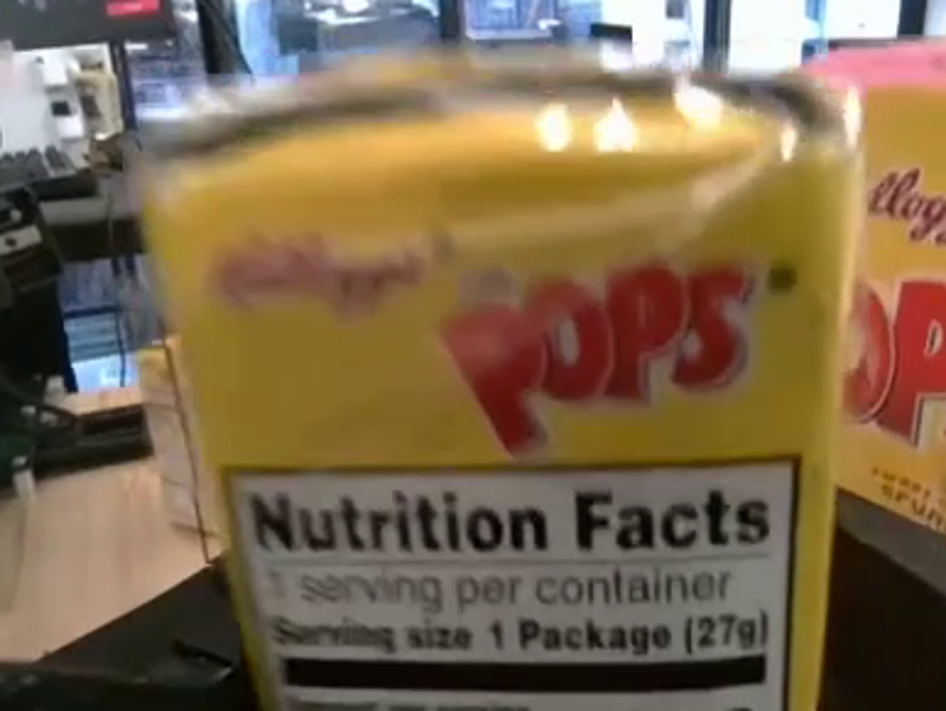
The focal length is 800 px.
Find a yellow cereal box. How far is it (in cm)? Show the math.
Location: (503, 258)
Edges: (199, 429), (834, 429)
Apparent size = 834 − 199 = 635 px
True size ≈ 4.5 cm
Depth = focal length × true size / apparent size = 800 × 4.5 / 635 = 5.7 cm
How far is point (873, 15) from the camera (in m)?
4.020
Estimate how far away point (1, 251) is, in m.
0.444
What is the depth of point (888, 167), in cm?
13.2
